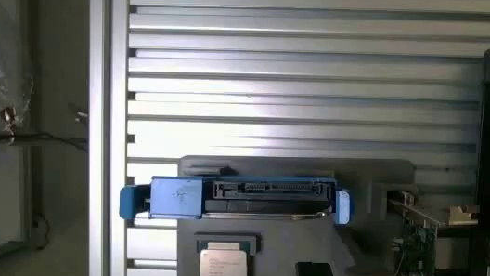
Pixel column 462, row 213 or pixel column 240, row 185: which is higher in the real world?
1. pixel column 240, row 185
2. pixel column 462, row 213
1.
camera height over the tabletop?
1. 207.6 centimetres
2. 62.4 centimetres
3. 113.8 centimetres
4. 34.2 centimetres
4.
